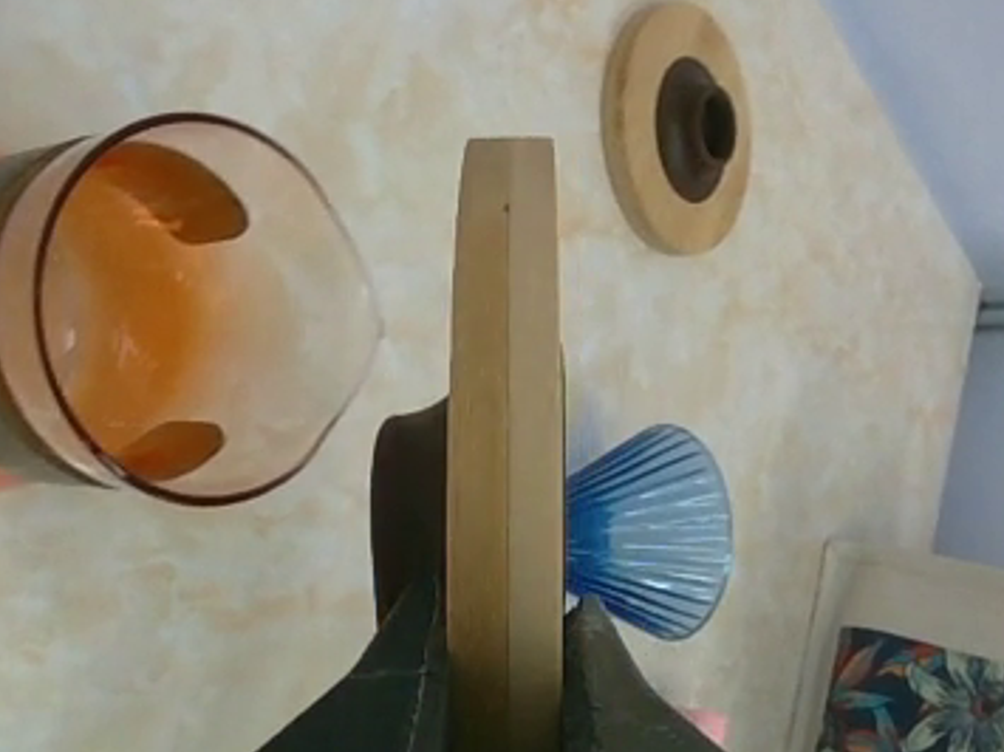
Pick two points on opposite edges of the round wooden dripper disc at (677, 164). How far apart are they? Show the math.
Actual size: about 11.8 cm
Endpoints: (677, 4), (677, 253)
Size in pixels = 253 - 4 = 249 px
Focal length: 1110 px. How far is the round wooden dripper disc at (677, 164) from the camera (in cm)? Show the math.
Depth = focal length * actual size / size in pixels = 1110 * 11.8 / 249 = 52.6 cm
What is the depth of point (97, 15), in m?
0.32
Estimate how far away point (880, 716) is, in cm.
65.8
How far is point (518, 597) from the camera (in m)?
0.11
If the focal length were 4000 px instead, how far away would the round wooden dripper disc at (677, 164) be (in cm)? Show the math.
Depth = focal length * actual size / size in pixels = 4000 * 11.8 / 249 = 189.6 cm
